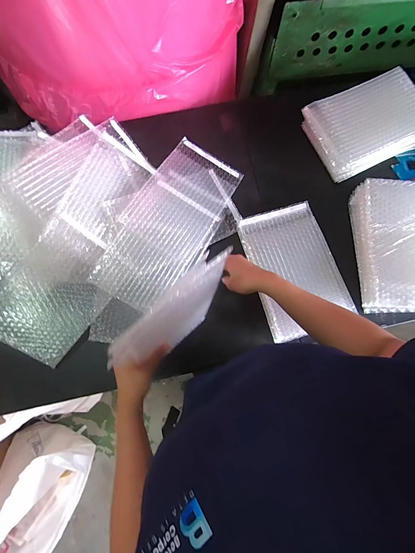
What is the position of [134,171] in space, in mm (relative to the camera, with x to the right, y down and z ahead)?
(-181, -261, 680)

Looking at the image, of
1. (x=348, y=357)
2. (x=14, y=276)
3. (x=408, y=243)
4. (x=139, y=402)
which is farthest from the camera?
(x=408, y=243)

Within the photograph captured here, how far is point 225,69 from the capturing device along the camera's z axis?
2.580 ft

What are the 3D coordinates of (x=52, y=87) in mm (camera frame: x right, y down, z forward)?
(-377, -459, 666)

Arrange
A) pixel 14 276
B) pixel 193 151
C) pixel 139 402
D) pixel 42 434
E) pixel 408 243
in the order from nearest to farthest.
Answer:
pixel 139 402 < pixel 14 276 < pixel 408 243 < pixel 193 151 < pixel 42 434

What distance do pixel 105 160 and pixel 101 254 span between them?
0.22 m

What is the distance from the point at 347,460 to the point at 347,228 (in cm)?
57.9

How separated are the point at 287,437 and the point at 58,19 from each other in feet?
2.51

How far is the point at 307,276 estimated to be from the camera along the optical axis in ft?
2.06

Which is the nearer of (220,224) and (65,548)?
(220,224)

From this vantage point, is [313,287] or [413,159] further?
[413,159]

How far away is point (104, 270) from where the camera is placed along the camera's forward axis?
60.1 cm

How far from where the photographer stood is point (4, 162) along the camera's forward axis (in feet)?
2.14

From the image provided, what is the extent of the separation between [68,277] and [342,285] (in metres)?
0.61

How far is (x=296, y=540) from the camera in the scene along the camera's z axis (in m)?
0.27

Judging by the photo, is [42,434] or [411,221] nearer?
[411,221]

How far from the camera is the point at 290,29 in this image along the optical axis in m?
0.74

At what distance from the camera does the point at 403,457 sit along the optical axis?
23.9 centimetres

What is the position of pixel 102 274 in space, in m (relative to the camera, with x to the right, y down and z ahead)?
(-0.228, -0.004, 0.597)

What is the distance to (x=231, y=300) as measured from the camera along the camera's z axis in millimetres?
648

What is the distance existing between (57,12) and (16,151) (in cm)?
31.0

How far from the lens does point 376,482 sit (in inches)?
9.87

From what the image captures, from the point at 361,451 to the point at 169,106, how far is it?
0.82 meters
